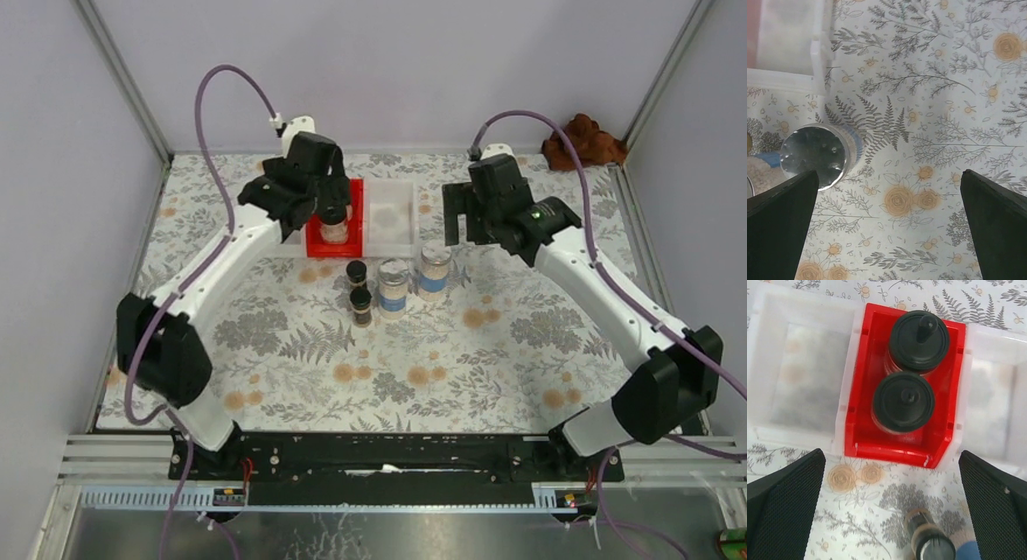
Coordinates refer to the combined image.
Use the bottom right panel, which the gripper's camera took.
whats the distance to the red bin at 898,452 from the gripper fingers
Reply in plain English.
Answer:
16.3 centimeters, roughly.
